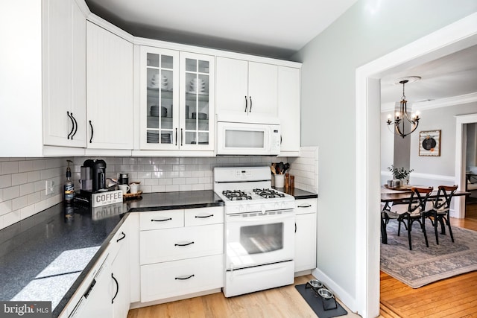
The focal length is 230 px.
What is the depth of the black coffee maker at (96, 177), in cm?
207.2
